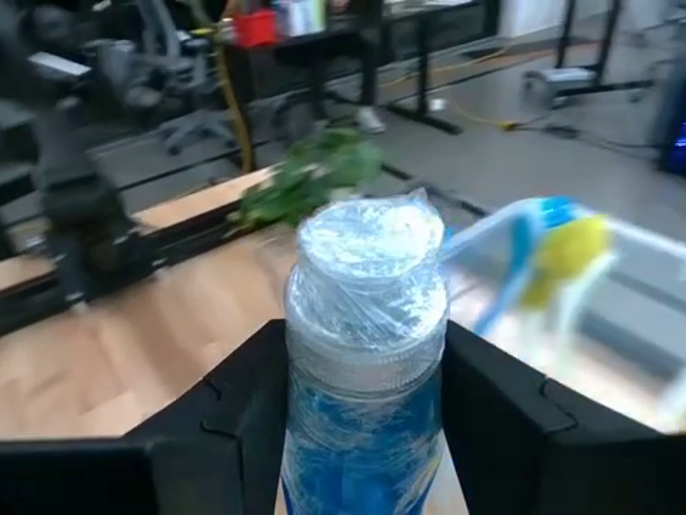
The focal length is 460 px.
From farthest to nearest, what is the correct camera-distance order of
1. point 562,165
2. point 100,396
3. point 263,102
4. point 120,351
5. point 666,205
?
point 263,102 > point 562,165 > point 666,205 > point 120,351 > point 100,396

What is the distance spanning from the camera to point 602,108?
10.835ft

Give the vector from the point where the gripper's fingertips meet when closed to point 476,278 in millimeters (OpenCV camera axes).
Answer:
(116, 0, 321)

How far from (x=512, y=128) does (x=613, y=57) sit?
1.29m

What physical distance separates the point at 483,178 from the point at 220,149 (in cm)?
173.0

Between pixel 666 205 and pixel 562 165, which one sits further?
pixel 562 165

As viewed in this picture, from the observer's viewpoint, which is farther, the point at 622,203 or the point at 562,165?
the point at 562,165

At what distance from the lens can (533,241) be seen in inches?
15.21

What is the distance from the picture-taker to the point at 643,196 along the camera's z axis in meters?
2.35

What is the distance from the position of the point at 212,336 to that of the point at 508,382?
1.584 feet

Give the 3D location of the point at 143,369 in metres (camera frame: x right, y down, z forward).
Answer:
(-0.213, 0.119, 0.482)

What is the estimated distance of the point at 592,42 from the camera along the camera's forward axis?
3.81 meters

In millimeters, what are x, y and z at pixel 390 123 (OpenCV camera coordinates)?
(337, -955, 3323)

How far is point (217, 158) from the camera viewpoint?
305.2 cm

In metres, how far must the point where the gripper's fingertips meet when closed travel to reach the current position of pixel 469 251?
0.31

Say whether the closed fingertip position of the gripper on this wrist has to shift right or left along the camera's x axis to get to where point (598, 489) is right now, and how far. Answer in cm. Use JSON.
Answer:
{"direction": "right", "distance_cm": 2.2}

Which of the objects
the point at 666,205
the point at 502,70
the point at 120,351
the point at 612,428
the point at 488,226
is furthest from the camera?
the point at 502,70

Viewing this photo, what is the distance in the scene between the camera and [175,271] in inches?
24.62

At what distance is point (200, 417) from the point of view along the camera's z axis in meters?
0.06

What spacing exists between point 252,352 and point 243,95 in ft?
8.74

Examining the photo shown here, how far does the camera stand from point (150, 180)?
112.08 inches

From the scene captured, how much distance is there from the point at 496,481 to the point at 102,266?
60.4 cm

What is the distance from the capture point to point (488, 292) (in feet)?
1.43

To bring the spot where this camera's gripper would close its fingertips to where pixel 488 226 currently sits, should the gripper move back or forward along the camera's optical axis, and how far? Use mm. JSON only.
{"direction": "forward", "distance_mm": 292}

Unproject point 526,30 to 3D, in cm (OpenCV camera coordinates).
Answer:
(174.3, -216.1, 446.3)

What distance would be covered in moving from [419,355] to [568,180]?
2733 mm
